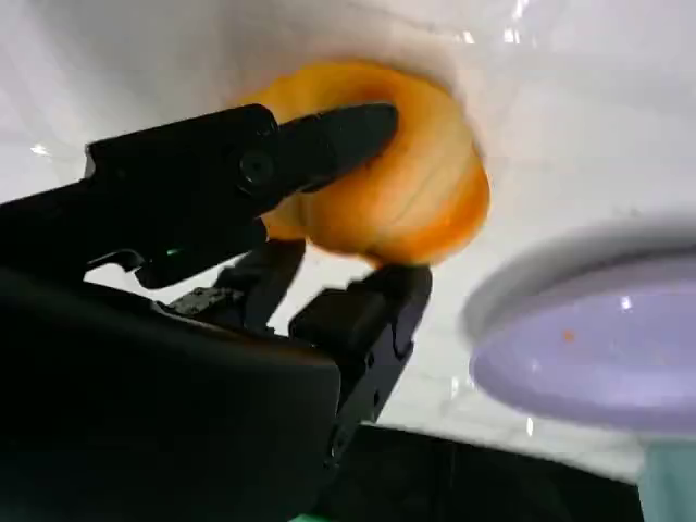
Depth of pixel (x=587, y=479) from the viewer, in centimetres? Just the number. 69.7
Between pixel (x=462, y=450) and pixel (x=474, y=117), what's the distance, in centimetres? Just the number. 68.2
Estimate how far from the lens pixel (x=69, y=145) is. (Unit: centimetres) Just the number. 18.8
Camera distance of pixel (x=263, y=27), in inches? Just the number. 5.3
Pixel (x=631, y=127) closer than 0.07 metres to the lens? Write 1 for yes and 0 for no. 0
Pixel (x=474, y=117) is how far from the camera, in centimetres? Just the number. 14.9
